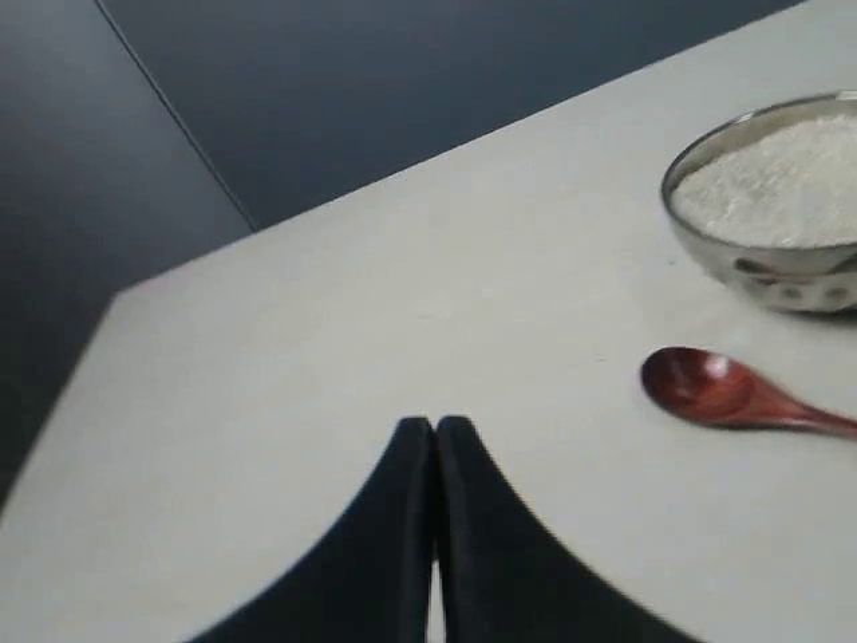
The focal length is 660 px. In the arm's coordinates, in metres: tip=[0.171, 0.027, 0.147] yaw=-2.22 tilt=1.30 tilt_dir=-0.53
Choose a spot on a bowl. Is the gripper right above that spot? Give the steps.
Bowl: at (781, 277)
Spot straight below the gripper: below the image
Error right in the image ≈ 0.111 m
Error up in the image ≈ 0.157 m
Image right, in the arm's axes = (cos(yaw), sin(yaw)) = (cos(-2.22), sin(-2.22)) = (-0.605, -0.797)
Image up, in the arm's axes = (-sin(yaw), cos(yaw)) = (0.797, -0.605)
Move = error right × image right + error up × image up = 0.111 × (-0.605, -0.797) + 0.157 × (0.797, -0.605) = (0.058, -0.183) m
Goal = tip + move = (0.171, 0.027) + (0.058, -0.183) = (0.229, -0.156) m
Distance to move = √(0.058² + (-0.183)²) = 0.192 m
Lined up (within 0.02 m)? 0.192 ≥ 0.02, so no
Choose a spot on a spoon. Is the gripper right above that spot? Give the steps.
Spoon: at (703, 387)
Spot straight below the gripper: below the image
Error right in the image ≈ 0.067 m
Error up in the image ≈ 0.148 m
Image right, in the arm's axes = (cos(yaw), sin(yaw)) = (cos(-2.22), sin(-2.22)) = (-0.605, -0.797)
Image up, in the arm's axes = (-sin(yaw), cos(yaw)) = (0.797, -0.605)
Move = error right × image right + error up × image up = 0.067 × (-0.605, -0.797) + 0.148 × (0.797, -0.605) = (0.077, -0.143) m
Goal = tip + move = (0.171, 0.027) + (0.077, -0.143) = (0.248, -0.116) m
Distance to move = √(0.077² + (-0.143)²) = 0.162 m
Lined up (within 0.02 m)? 0.162 ≥ 0.02, so no
